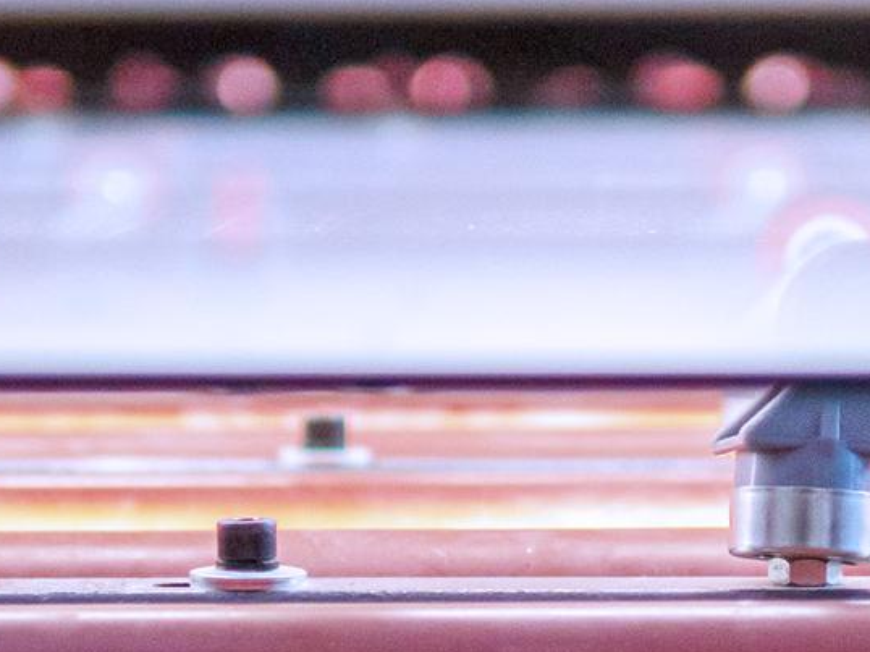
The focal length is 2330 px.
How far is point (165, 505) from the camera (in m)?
0.553
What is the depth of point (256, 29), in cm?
50.3
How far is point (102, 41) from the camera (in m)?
0.502
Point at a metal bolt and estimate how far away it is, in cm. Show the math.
Position in the image: (244, 558)
Edge pixels: (191, 568), (304, 570)
Apparent size = sqrt((304 - 191)^2 + (570 - 568)^2) = 113 px
True size: about 2.1 cm
Depth = focal length * true size / apparent size = 2330 * 2.1 / 113 = 43.3 cm
